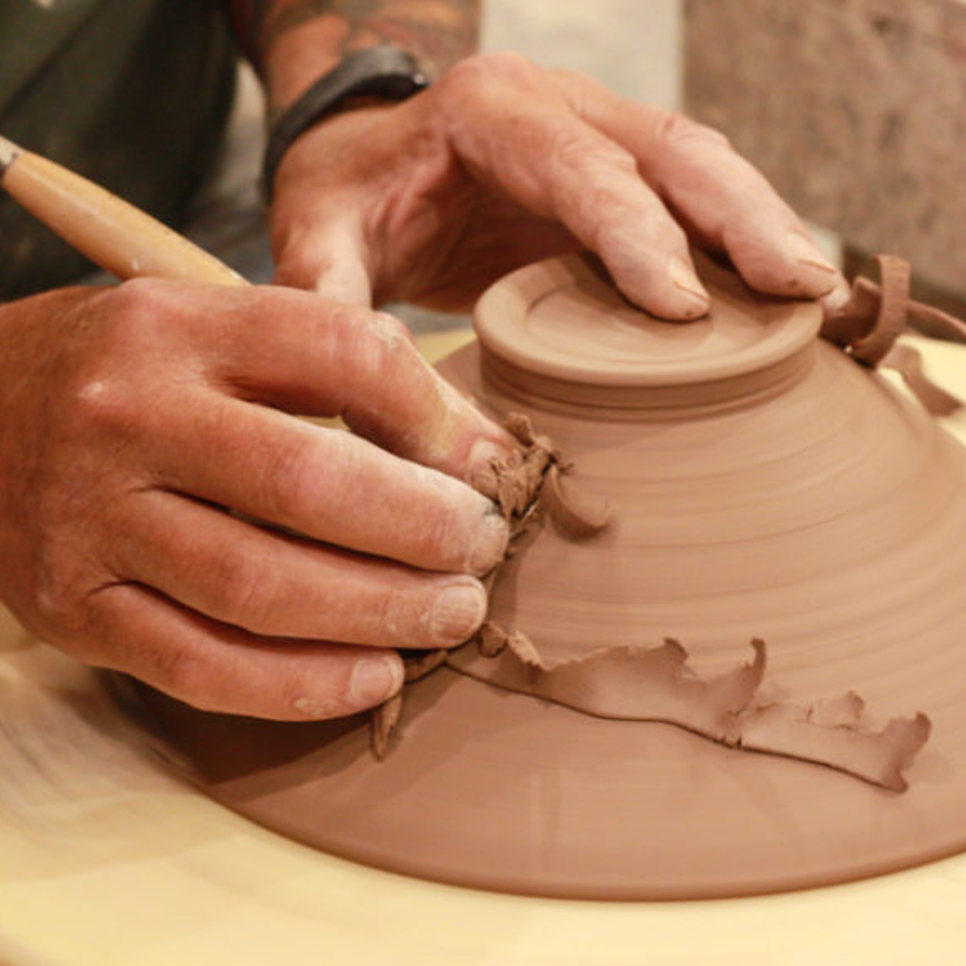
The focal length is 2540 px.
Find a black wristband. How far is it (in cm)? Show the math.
Location: (339, 91)
Opposite edges: (264, 150), (410, 54)
Span in the image = √((410 − 264)² + (150 − 54)²) = 175 px
Actual span ≈ 5.8 cm
Distance from the camera = focal length × actual span ÷ span in the image = 2540 × 5.8 ÷ 175 = 84.2 cm
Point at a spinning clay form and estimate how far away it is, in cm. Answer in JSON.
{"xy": [725, 626], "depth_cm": 59.1}
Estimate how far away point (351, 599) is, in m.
0.573
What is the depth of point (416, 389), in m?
0.577
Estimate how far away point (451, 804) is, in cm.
57.8
